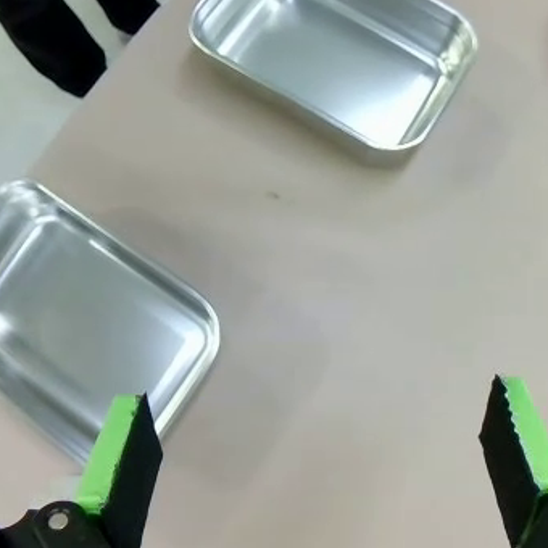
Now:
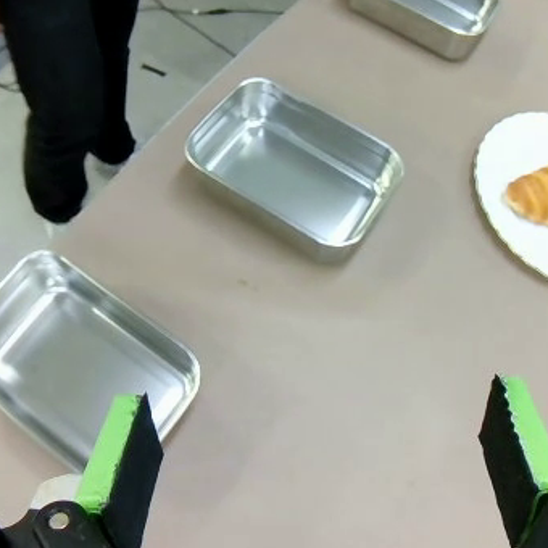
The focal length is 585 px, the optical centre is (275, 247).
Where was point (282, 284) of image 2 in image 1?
[325, 194]
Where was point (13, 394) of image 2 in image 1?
[3, 351]
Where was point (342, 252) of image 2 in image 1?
[397, 154]
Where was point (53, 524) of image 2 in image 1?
on the gripper
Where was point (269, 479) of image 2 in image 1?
[312, 444]
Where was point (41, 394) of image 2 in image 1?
[35, 348]
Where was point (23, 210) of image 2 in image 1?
[47, 92]
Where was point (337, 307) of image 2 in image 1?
[395, 221]
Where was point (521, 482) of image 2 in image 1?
on the gripper
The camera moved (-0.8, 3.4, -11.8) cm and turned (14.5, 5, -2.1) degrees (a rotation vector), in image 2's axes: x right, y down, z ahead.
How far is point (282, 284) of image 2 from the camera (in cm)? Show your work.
Match in image 1: (325, 194)
Lens distortion: small
Corrected for the turn = (325, 194) rotated by (-14.5, -5, 2.1) degrees = (273, 344)
Parallax in y = 344 - 284 = 60 px
Pixels from centre = 344 - 247 = 97 px
Depth = (focal length × move down - pixels from centre × move ahead) / parallax = (585 × 3.4 - 97 × (-11.8)) / 60 = (1989 - (-1144.6)) / 60 = 3133.6 / 60 = 52.2 cm
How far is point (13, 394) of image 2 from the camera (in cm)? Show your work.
Match in image 1: (3, 351)
Lens distortion: too large to triangulate
Depth by eye ≈ 46.1 cm
